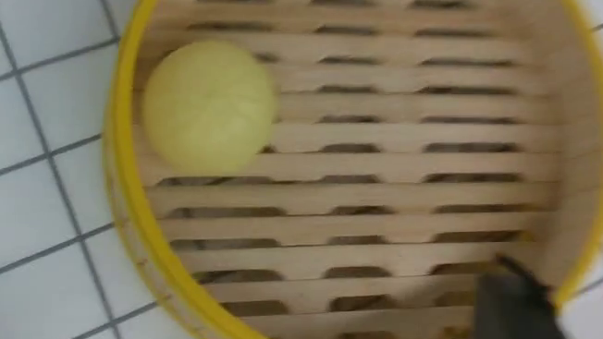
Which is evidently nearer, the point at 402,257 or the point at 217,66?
the point at 217,66

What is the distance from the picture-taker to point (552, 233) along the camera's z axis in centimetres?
37.6

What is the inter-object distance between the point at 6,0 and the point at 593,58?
0.849ft

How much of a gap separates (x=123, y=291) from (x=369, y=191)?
0.115m

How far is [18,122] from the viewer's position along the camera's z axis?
35.8cm

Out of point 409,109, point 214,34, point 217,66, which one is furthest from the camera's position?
point 409,109

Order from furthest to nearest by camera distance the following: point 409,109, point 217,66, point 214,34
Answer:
point 409,109
point 214,34
point 217,66

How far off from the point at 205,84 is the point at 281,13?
64 millimetres

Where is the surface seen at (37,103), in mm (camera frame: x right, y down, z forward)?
(-116, -29, 362)

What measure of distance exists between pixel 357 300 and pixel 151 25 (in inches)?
5.70

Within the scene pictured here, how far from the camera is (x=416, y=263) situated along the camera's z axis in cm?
36.6

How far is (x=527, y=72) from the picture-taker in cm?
39.4

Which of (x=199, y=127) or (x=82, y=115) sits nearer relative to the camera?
(x=199, y=127)

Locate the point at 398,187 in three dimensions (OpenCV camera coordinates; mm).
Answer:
(42, 8, 370)

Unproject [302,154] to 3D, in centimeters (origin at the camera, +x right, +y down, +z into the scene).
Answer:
(0.1, -0.6, 35.9)

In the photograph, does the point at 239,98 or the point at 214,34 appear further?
the point at 214,34

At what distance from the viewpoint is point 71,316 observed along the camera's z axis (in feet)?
1.159

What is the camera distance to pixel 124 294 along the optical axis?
36.1 centimetres

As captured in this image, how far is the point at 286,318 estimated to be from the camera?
34.3cm

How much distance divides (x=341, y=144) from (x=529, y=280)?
0.852 ft

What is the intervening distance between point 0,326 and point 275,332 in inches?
4.48

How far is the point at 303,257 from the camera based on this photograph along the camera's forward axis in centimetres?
35.1

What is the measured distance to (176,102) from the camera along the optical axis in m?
0.321
